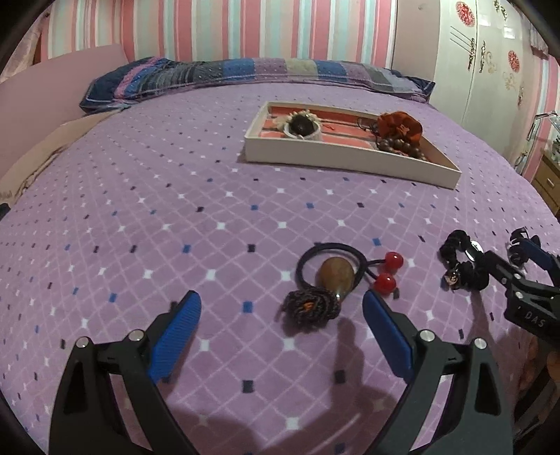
> Estimate depth: the surface at x=233, y=247.
6.5 inches.
> Which is nearer in depth, the long striped pillow at x=245, y=71 or the bed at x=147, y=196?
The bed.
> The surface at x=440, y=107 or the surface at x=172, y=389: which one is nearer the camera?
The surface at x=172, y=389 is closer to the camera.
> please estimate depth for the surface at x=136, y=189
I'd say 8.8 inches.
> Give me the depth of the surface at x=359, y=123.
About 16.6 inches from the camera.
> For this photo, is the surface at x=461, y=203 or the surface at x=346, y=273 closer to the camera?
The surface at x=346, y=273 is nearer the lens.
> Distance, the long striped pillow at x=245, y=71 to the bed at x=147, y=196?
roughly 39.2 inches
> Find the real distance, not the image one, between the surface at x=346, y=273 and the surface at x=440, y=107.
Just about 63.8 inches.
